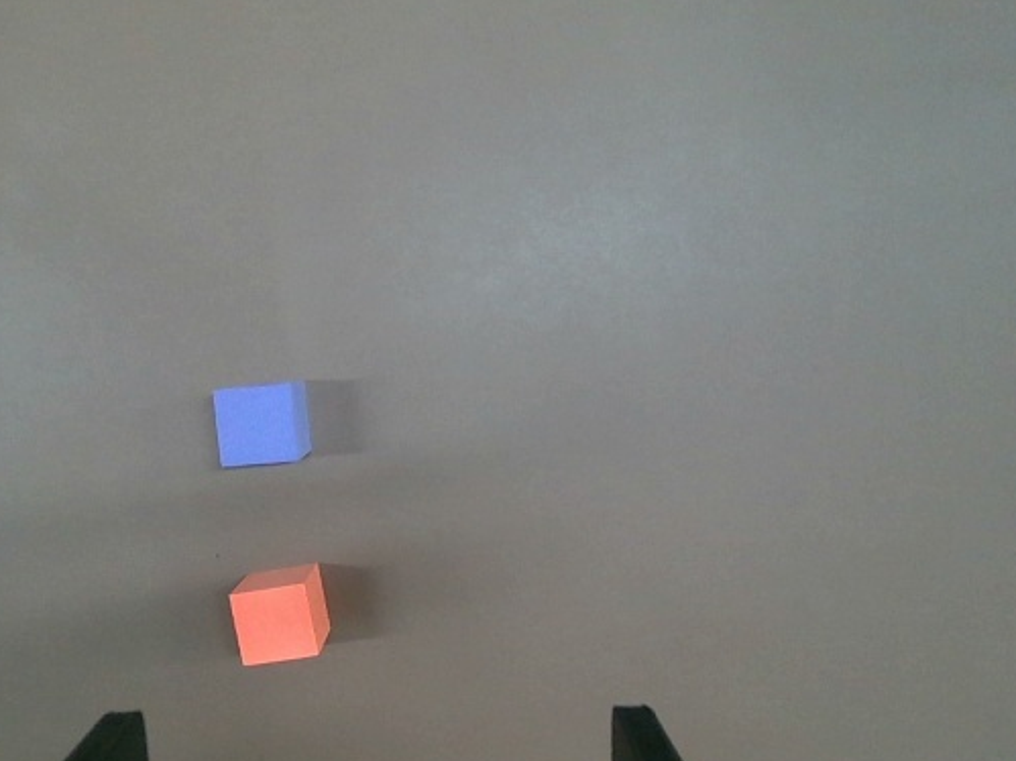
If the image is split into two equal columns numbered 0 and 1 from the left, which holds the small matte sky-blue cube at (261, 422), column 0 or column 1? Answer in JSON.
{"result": "column 0"}
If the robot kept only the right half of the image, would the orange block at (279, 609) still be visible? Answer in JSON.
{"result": "no"}
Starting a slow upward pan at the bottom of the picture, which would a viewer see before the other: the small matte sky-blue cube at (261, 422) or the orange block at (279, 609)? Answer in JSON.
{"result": "the orange block"}
